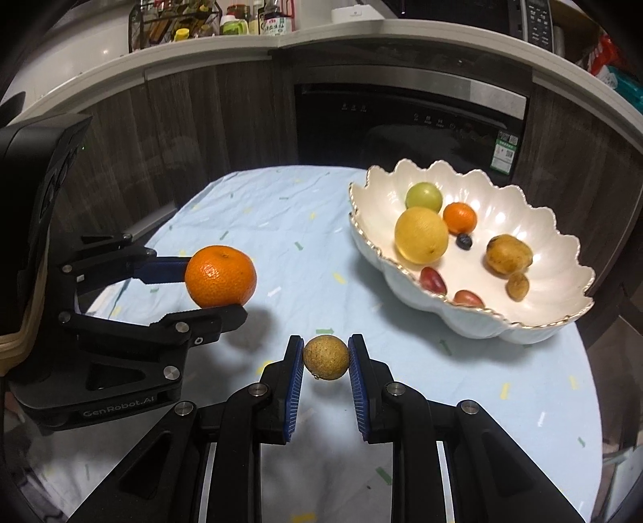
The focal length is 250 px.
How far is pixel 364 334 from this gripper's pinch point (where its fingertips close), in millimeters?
75

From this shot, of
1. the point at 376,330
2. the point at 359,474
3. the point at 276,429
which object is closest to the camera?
the point at 276,429

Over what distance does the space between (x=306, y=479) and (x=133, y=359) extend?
12.0 cm

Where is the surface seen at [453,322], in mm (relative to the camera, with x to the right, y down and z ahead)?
(88, 31, 151)

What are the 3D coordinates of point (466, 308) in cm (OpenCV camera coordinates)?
(8.3, 1.9, 12.8)

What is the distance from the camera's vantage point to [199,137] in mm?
474

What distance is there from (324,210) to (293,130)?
0.487 meters

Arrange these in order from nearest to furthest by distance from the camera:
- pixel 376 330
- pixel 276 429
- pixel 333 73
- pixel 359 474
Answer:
pixel 276 429 → pixel 359 474 → pixel 376 330 → pixel 333 73

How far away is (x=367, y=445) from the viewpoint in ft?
0.432

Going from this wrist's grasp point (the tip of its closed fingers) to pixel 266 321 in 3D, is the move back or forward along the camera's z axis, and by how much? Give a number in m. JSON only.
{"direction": "forward", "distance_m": 0.077}

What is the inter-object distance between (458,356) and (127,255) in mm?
250

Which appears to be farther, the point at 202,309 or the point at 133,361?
the point at 202,309

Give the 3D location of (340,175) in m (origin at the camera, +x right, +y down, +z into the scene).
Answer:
(0.028, -0.180, 0.415)

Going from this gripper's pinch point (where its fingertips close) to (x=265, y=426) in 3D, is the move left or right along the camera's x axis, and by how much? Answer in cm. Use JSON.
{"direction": "left", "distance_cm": 1.9}

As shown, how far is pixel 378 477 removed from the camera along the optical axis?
0.376 ft

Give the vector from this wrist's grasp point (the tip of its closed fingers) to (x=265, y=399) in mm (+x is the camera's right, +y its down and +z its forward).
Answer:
(-21, 4, -56)

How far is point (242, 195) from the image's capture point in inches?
14.55

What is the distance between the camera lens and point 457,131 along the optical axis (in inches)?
15.47

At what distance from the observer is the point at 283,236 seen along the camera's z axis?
0.957 feet

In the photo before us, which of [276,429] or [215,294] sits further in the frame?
[215,294]

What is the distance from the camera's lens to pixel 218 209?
1.109ft

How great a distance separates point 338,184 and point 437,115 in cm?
28.2

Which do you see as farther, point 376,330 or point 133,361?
point 376,330

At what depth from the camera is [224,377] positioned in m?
0.167

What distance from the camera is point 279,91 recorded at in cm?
56.3

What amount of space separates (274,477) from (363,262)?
0.212 metres

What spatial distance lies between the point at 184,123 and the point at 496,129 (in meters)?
0.666
